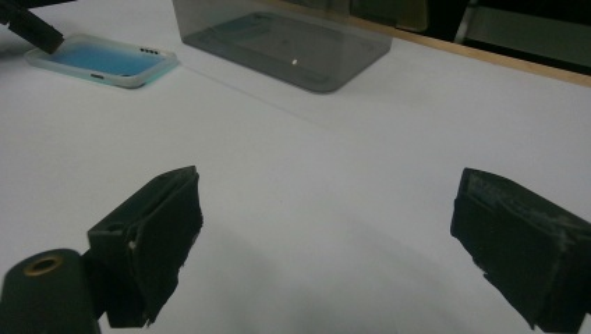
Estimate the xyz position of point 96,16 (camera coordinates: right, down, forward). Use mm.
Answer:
(-287, -221, 437)

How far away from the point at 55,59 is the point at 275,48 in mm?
242

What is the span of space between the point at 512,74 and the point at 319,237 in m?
0.321

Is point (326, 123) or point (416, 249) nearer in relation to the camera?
point (416, 249)

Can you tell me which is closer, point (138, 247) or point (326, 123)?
point (138, 247)

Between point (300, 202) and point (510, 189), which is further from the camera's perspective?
point (300, 202)

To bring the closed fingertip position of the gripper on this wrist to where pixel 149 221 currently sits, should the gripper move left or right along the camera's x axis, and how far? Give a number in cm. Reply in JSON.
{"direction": "left", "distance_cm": 4.0}

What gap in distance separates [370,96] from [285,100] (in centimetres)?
8.3

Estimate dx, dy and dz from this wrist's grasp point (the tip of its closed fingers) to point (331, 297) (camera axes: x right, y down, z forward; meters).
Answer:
(0.009, 0.057, 0.039)

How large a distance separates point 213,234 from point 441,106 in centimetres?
23.7

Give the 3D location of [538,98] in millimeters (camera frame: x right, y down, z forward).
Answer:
(247, -70, 303)

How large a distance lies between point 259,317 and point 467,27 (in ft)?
5.687

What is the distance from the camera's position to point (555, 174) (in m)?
0.222

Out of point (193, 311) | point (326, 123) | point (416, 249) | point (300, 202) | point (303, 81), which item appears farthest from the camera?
point (303, 81)

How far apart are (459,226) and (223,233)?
0.420ft

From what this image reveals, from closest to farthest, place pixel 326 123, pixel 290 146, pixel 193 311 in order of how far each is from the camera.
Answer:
pixel 193 311 < pixel 290 146 < pixel 326 123

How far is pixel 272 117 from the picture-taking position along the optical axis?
263 millimetres

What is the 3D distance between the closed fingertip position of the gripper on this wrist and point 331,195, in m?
0.090

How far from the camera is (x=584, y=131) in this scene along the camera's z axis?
26.4 cm

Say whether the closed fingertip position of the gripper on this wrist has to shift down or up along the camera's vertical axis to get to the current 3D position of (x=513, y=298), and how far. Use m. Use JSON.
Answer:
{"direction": "down", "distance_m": 0.022}

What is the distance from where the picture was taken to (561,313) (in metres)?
0.061

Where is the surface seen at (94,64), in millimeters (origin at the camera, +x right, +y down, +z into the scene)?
(-213, -110, 320)

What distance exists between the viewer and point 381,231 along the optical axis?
18.1cm

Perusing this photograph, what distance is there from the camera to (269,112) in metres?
0.270

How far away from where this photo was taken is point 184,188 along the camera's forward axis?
0.080 m

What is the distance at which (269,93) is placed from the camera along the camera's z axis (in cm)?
29.2

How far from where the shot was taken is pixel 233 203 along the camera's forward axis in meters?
0.192
